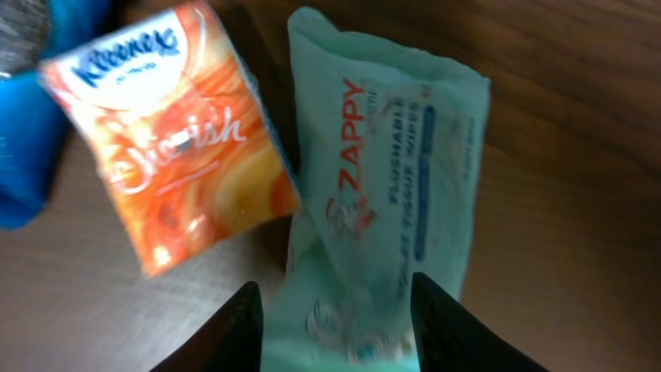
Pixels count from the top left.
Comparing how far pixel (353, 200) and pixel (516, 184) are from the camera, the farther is pixel (516, 184).
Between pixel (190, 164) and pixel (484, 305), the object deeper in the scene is pixel (484, 305).
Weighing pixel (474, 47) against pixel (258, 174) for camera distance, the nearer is pixel (258, 174).
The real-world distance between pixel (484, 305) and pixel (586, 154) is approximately 85 millimetres.
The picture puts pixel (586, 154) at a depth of 155 millimetres.
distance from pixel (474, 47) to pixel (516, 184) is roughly 64 millimetres
